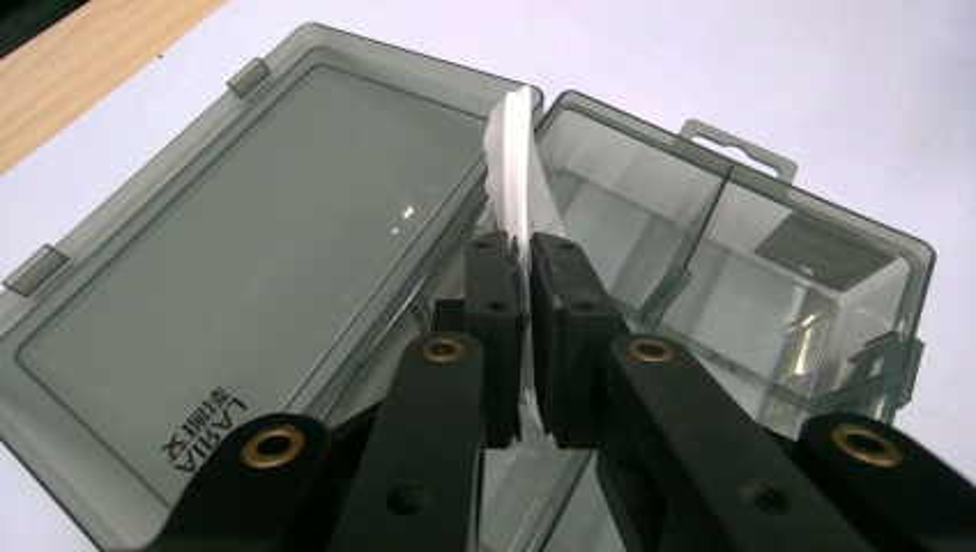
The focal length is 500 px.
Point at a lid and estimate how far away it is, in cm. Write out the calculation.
Pixel: (187, 318)
Endpoints: (29, 464), (470, 71)
Apparent span = √((470 − 29)² + (464 − 71)²) = 591 px
Physical span ≈ 21.3 cm
Distance from the camera = focal length × physical span / apparent span = 500 × 21.3 / 591 = 18.0 cm
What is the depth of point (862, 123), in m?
0.228
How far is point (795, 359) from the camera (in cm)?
17.9
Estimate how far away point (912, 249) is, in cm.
15.4
